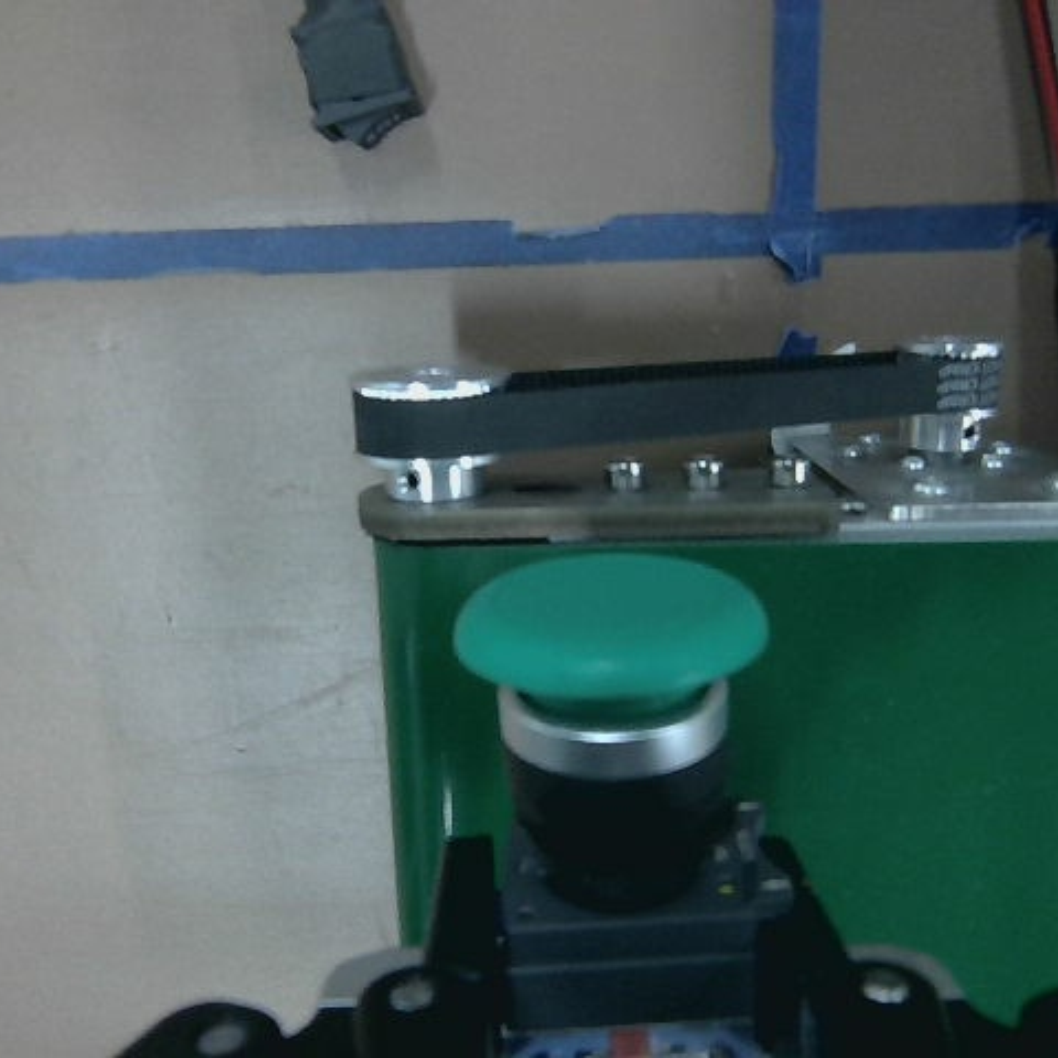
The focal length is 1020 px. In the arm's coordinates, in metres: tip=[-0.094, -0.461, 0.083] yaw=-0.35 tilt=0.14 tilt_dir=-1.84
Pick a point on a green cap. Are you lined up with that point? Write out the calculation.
Green cap: pixel (605, 638)
Where the gripper would land: (614, 899)
Gap right in the image ≈ -0.003 m
Gap up in the image ≈ 0.050 m
Image right, in the arm's axes = (cos(yaw), sin(yaw)) = (cos(-0.35), sin(-0.35)) = (0.939, -0.343)
Image up, in the arm's axes = (-sin(yaw), cos(yaw)) = (0.343, 0.939)
Move = gap right × image right + gap up × image up = -0.003 × (0.939, -0.343) + 0.050 × (0.343, 0.939) = (0.014, 0.048) m
Target = tip + move = (-0.094, -0.461) + (0.014, 0.048) = (-0.080, -0.413) m
Length of the move = √(0.014² + 0.048²) = 0.050 m
Lined up (within 0.02 m)? 0.050 ≥ 0.02, so no
